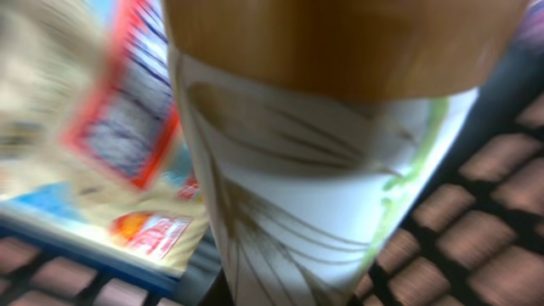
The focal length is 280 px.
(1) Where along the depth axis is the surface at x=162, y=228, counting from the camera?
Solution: 15.1 cm
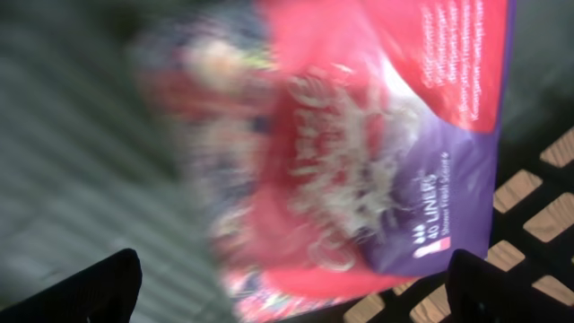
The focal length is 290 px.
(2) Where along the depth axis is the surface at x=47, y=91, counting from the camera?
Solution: 12.6 cm
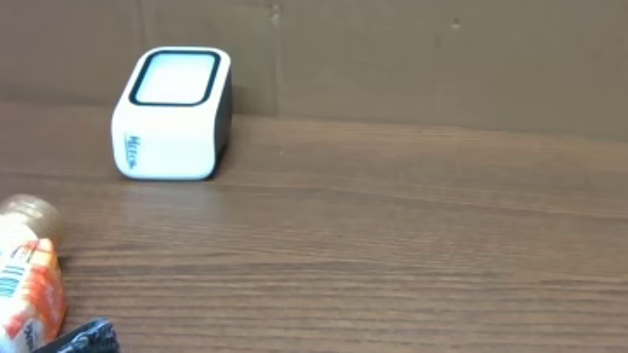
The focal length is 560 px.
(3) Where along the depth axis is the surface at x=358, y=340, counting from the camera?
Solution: 34.7 cm
